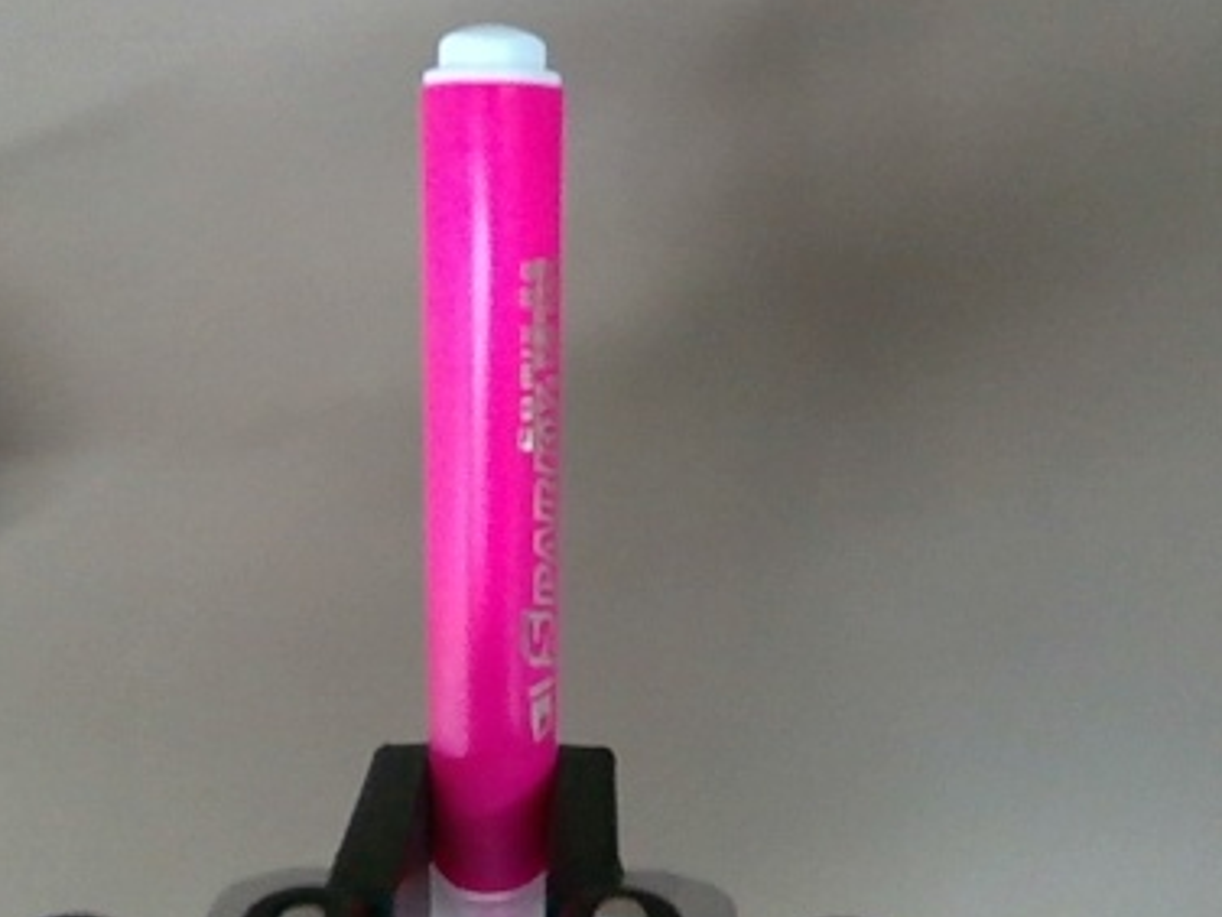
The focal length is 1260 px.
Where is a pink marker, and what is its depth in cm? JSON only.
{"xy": [489, 95], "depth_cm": 12.1}
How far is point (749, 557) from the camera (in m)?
0.32
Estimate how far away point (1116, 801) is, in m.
0.34
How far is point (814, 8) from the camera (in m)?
0.26
